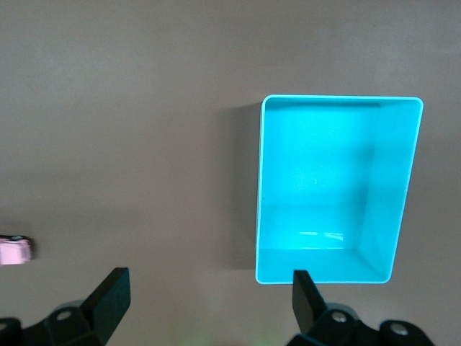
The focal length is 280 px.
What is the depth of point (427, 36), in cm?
47.2
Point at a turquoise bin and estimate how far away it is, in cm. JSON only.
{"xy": [336, 154], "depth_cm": 52.8}
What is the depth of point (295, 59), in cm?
48.1
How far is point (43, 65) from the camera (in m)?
0.479
